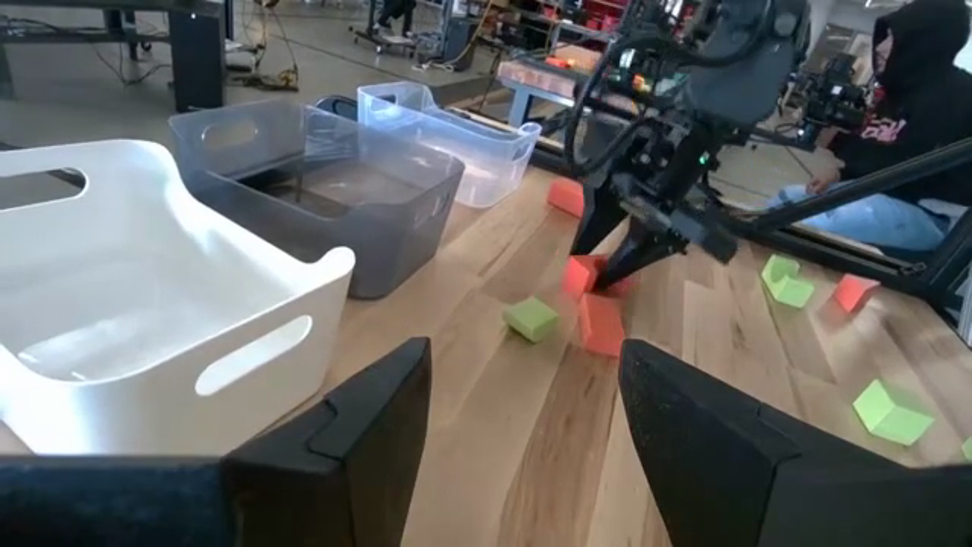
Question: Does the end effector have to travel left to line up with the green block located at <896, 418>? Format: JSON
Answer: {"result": false}

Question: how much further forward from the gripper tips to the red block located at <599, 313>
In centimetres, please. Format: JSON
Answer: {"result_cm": 26.6}

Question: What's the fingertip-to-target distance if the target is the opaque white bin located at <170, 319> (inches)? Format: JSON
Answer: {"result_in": 11.0}

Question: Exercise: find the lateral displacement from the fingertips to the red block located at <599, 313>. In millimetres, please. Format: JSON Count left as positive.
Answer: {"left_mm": -77}

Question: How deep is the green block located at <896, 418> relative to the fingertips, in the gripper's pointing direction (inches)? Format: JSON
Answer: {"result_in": 8.1}

